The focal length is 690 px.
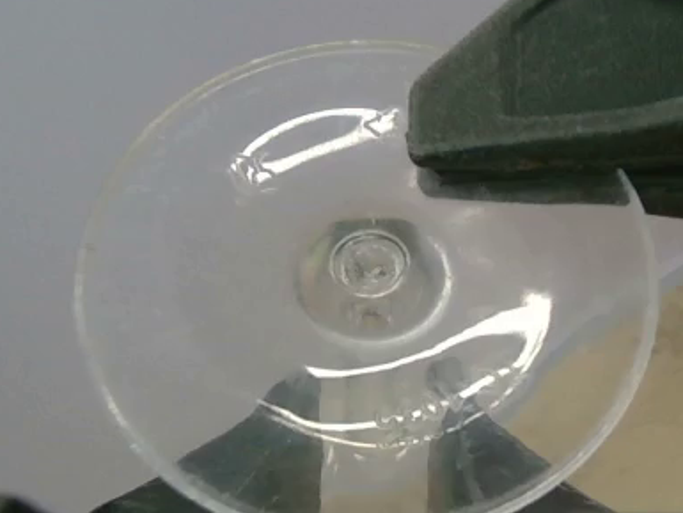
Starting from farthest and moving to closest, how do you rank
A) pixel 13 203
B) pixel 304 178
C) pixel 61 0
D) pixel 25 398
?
1. pixel 25 398
2. pixel 13 203
3. pixel 61 0
4. pixel 304 178

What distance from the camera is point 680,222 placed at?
725 mm

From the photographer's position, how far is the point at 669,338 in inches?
26.83

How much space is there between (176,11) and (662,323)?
553 mm

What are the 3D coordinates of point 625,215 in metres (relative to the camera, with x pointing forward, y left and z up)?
(0.090, -0.038, 0.006)

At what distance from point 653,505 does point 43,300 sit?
518 mm

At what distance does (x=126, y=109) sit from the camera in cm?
50.0

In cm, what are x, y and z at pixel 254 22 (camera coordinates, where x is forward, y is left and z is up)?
(50.0, 6.1, 16.6)

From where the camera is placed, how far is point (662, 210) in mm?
96

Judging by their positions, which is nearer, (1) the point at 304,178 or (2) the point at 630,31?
(2) the point at 630,31

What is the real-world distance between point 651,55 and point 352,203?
5.1cm

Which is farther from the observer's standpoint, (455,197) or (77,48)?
(77,48)

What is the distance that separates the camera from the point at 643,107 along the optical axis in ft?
0.265

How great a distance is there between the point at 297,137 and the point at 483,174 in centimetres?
3.4

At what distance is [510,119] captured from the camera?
8.4 centimetres

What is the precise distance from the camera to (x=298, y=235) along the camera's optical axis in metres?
0.115

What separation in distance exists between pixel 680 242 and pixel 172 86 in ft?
1.837

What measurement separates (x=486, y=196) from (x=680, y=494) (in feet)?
1.872

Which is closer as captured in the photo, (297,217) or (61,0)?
(297,217)

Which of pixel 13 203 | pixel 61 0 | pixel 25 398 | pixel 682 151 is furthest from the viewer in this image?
pixel 25 398

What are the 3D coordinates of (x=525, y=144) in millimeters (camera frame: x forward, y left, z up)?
(83, -23, 14)

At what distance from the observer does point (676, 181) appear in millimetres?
89

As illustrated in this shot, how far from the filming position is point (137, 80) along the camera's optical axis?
494 mm
